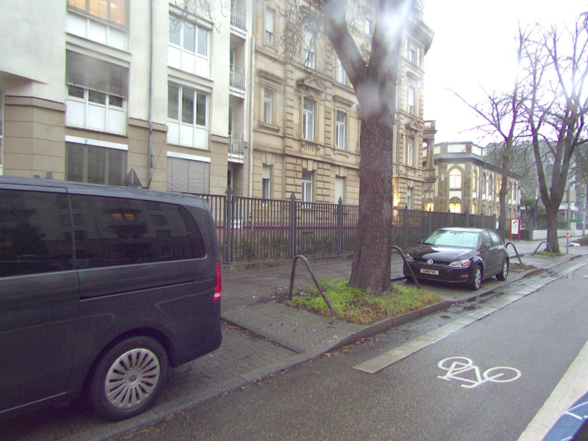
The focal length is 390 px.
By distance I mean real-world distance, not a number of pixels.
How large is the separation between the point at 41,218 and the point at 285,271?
8050mm

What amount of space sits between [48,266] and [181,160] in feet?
45.0

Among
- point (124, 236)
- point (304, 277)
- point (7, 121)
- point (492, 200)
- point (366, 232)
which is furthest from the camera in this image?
point (492, 200)

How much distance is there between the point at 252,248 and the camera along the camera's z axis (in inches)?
434

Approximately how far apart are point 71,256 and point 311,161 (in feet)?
63.5

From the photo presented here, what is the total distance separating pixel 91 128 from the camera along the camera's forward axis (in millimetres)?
13090

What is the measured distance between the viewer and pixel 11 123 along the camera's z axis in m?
11.5

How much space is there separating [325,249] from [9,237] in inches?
467

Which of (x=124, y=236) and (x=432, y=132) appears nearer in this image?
(x=124, y=236)

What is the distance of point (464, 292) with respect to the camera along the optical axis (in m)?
9.04

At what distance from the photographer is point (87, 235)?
110 inches

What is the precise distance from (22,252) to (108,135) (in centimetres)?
1237

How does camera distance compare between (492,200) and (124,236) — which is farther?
(492,200)

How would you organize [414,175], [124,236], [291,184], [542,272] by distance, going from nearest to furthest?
[124,236] < [542,272] < [291,184] < [414,175]

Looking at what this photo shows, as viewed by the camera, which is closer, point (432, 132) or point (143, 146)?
point (143, 146)

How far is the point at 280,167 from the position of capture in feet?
65.6

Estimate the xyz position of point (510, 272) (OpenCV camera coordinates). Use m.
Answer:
(6.31, 1.47, 11.85)

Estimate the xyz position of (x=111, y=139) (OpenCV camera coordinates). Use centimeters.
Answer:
(-655, -279, 1344)

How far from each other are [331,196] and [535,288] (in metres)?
14.2

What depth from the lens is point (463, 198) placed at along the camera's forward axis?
41413 millimetres

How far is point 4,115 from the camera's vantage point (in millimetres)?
11430

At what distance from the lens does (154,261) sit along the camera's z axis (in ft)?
10.3

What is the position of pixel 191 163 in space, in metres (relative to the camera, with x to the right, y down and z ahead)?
(-4.32, -2.31, 16.01)
